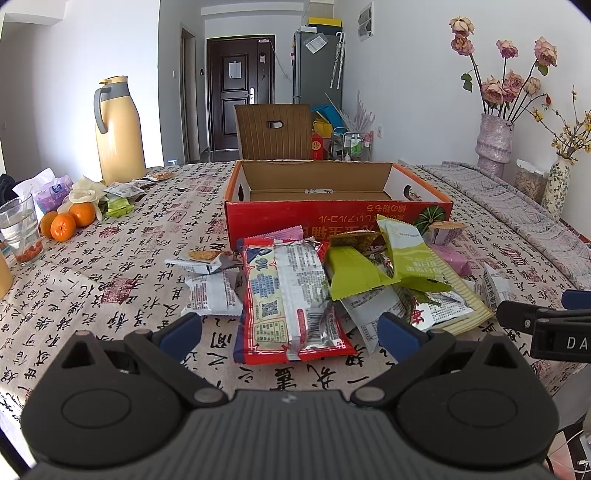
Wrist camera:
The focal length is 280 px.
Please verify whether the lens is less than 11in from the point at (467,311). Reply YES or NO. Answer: YES
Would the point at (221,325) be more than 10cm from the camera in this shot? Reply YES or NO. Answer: YES
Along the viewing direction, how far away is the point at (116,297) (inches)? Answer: Approximately 10.5in
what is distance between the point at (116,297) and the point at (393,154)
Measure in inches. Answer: Approximately 74.6in
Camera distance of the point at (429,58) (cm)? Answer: Approximately 111.2cm
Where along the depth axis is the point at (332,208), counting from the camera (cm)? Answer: Approximately 34.1cm
